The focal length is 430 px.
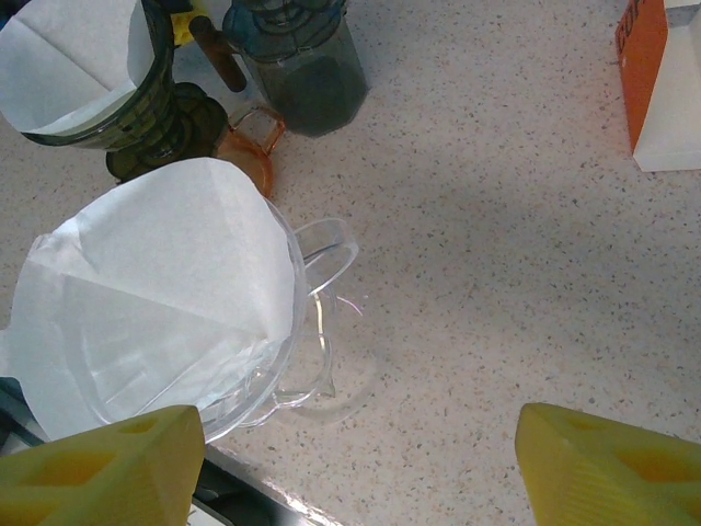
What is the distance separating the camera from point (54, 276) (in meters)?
0.16

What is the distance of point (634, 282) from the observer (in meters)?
0.30

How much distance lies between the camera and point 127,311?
16.5 cm

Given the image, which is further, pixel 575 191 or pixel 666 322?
pixel 575 191

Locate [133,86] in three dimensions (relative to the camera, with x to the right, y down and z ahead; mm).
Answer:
(-117, -97, 228)

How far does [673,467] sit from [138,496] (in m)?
0.09

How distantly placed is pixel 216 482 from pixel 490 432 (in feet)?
0.64

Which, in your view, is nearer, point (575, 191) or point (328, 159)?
point (575, 191)

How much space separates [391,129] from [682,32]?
241 mm

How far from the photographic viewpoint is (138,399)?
156mm

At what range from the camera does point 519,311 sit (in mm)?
309

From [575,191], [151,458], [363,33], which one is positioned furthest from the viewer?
[363,33]

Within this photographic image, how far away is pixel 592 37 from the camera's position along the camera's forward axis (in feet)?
1.18

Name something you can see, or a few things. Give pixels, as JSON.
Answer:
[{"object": "clear glass dripper", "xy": [274, 329]}]

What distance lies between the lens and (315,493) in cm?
30.4

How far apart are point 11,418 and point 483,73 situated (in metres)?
0.52

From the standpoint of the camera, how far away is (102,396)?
0.511ft

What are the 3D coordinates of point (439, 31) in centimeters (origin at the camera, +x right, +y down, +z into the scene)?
(8.2, -22.0, 39.7)
